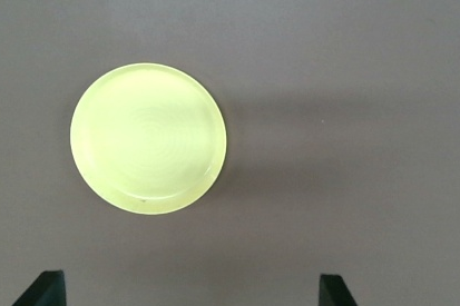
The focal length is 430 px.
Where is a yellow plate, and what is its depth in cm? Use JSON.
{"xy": [148, 135], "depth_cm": 52.8}
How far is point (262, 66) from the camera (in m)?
0.510
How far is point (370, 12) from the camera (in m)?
0.495
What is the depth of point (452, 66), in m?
0.506
